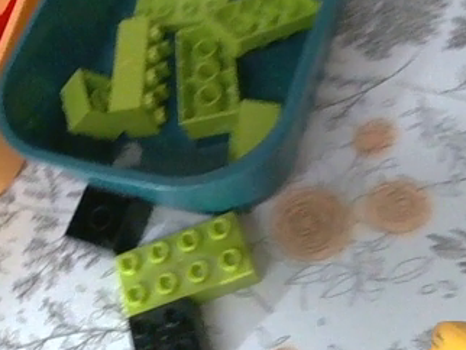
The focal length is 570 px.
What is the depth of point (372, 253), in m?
0.259
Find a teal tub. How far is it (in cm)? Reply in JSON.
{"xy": [180, 184], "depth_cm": 23.5}
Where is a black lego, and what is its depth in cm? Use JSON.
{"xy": [168, 343], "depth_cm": 25.2}
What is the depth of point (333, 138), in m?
0.294
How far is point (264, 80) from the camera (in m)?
0.321
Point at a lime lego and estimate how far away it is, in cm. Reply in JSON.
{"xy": [187, 261], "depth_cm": 26.8}
